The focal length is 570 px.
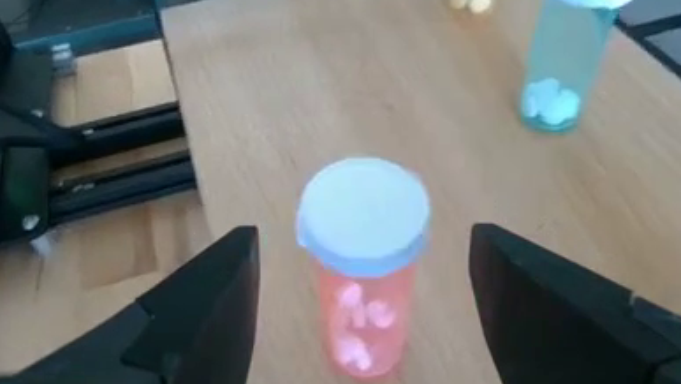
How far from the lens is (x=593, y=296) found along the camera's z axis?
0.08 metres

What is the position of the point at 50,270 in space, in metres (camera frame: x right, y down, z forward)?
(-0.182, 0.049, 0.353)

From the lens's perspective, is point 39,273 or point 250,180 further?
point 39,273

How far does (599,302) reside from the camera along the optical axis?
2.99 inches

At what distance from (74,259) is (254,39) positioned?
7.78 inches

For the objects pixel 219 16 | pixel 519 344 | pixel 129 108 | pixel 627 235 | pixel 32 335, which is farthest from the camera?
pixel 129 108

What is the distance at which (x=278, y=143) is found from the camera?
21.6 centimetres

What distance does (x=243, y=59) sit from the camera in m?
0.25

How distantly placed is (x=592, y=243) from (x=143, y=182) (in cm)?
29.0

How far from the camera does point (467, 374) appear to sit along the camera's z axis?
157mm

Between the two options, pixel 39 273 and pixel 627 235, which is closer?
pixel 627 235

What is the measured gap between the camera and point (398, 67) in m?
0.24

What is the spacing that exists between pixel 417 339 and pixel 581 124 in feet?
0.36

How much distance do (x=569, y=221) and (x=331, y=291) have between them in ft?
0.31

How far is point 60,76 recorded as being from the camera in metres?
0.47

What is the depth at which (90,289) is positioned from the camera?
0.34 metres

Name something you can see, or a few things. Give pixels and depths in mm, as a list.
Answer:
- reddish bottle [361, 288]: 126 mm
- pale green bottle [569, 39]: 191 mm

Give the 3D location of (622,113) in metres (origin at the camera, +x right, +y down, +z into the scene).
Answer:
(0.108, -0.030, 0.219)
